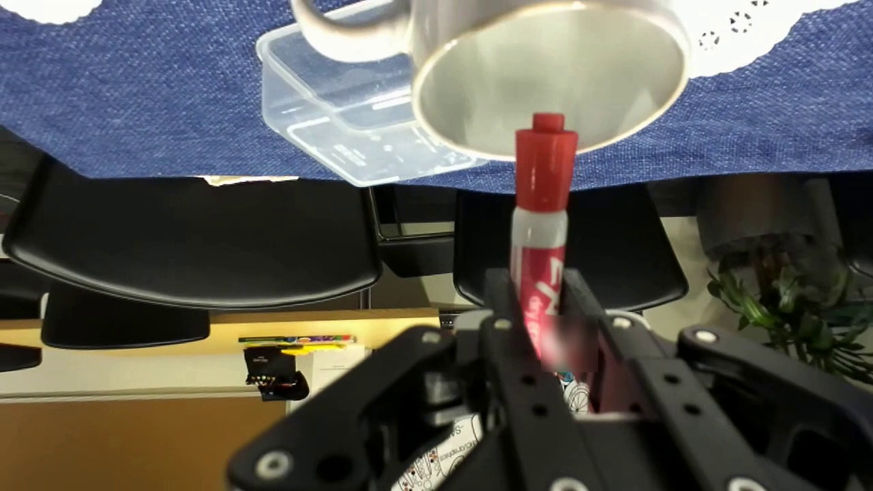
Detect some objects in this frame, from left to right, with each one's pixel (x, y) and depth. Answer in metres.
- black chair: [22, 290], 2.226 m
- black chair: [76, 318], 1.397 m
- black chair: [188, 243], 0.759 m
- clear plastic container: [357, 120], 0.294 m
- white mug: [429, 46], 0.146 m
- black chair: [617, 240], 1.022 m
- white lace doily: [725, 35], 0.286 m
- green potted plant: [814, 320], 1.808 m

